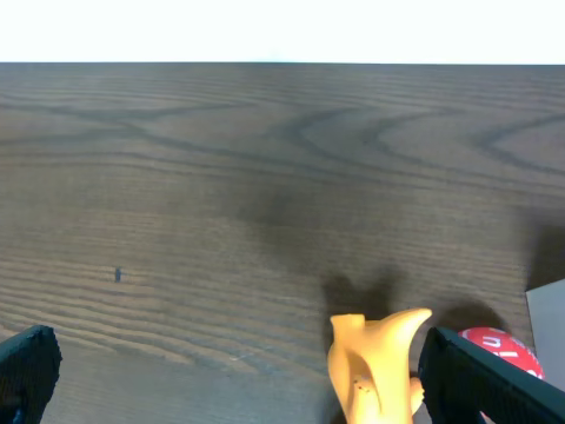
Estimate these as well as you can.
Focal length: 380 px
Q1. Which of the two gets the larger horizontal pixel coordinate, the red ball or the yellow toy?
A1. The red ball.

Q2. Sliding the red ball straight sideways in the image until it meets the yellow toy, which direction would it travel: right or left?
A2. Left.

